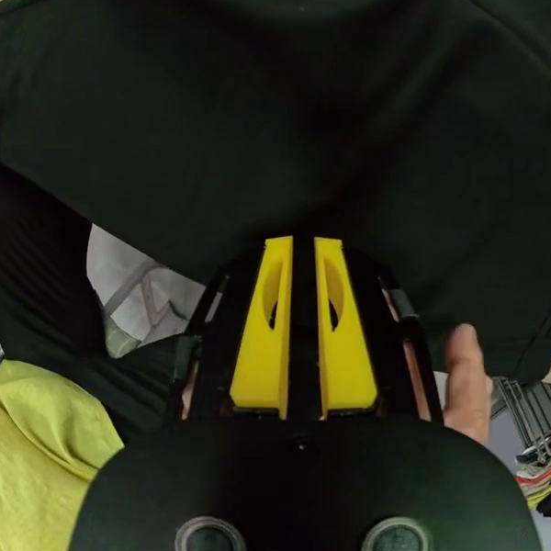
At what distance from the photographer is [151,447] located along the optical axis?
0.05 meters

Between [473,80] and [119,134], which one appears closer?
[473,80]

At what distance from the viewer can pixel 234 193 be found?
13.1 centimetres

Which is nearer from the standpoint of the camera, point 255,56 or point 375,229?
point 255,56

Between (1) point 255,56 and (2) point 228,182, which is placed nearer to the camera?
(1) point 255,56

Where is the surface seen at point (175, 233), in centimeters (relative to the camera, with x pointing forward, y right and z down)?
(15.9, -6.5, -2.6)

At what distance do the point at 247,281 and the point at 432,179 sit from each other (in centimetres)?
9.7

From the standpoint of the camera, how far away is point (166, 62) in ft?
0.33

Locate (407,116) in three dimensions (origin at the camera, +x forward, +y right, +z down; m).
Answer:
(0.086, 0.055, -0.068)

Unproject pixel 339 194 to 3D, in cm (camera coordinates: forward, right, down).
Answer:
(11.7, 3.1, -3.9)

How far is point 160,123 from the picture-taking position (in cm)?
11.9

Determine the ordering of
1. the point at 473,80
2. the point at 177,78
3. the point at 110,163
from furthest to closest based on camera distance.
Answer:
the point at 110,163 > the point at 177,78 > the point at 473,80

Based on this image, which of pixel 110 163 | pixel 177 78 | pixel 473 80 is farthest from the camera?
pixel 110 163

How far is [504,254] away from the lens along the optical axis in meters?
0.11

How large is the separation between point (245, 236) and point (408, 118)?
0.10m

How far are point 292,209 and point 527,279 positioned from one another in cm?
16.1

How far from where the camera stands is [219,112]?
0.356 ft

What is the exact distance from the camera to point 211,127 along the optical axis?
114mm

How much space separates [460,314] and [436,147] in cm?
11.1

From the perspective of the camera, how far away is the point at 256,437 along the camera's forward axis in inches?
1.95

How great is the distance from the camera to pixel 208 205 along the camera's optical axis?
14.0 centimetres

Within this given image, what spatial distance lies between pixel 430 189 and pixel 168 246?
163mm

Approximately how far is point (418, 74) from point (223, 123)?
3.65 inches
